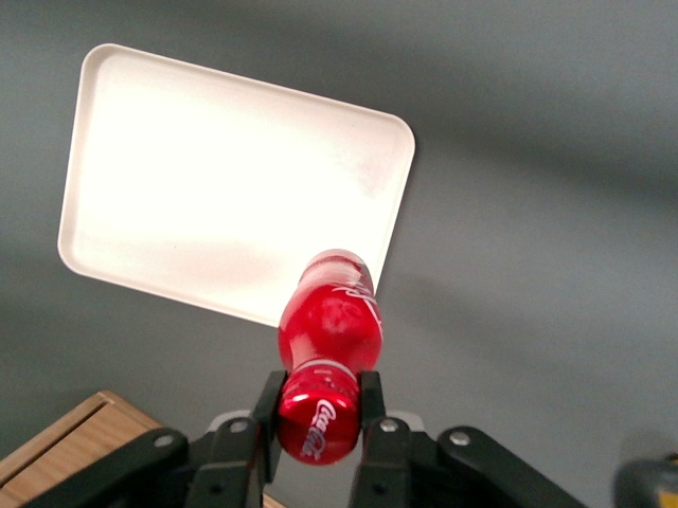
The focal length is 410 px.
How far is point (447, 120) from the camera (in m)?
0.444
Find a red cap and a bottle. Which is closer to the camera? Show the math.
Red cap: pixel (319, 425), depth ≈ 12.2 cm
Bottle: pixel (331, 322), depth ≈ 17.5 cm
Depths: 12.2 < 17.5
Closer to the camera: red cap
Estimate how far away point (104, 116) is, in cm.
45.9
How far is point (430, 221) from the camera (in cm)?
46.3
